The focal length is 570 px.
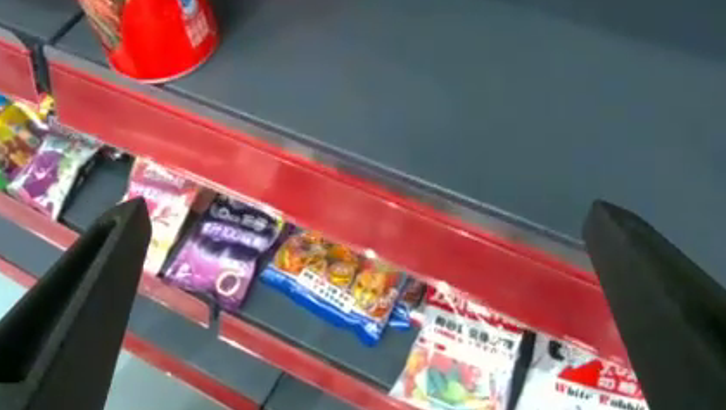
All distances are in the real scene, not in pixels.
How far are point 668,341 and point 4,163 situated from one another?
91.9cm

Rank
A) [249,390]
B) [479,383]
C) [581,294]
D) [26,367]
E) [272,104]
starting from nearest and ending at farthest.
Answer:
[26,367]
[581,294]
[272,104]
[479,383]
[249,390]

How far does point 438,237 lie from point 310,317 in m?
0.43

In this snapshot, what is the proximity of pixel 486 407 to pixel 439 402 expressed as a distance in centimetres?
4.9

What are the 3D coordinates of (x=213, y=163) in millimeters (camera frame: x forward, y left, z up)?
(311, 83, 22)

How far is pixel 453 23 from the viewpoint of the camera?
0.34 m

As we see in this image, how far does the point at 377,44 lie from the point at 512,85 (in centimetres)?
7.8

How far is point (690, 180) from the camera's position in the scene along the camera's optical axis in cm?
27.0

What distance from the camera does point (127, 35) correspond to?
0.28 m

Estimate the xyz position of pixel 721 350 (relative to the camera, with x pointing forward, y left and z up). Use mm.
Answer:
(86, -52, -21)

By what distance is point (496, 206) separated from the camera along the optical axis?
26.4cm

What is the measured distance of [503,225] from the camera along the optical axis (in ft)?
0.84

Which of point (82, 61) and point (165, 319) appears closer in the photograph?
point (82, 61)

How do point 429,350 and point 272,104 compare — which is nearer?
point 272,104

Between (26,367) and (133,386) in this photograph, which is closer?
(26,367)

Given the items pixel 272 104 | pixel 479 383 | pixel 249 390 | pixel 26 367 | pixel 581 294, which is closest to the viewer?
pixel 26 367

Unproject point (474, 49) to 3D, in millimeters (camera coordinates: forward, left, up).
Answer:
(323, -60, 85)

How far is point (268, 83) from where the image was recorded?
1.019 ft

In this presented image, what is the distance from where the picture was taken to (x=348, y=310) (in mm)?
649

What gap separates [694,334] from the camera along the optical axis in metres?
0.09

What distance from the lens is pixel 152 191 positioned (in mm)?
749

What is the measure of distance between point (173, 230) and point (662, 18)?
588mm

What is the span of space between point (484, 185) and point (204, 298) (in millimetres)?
504
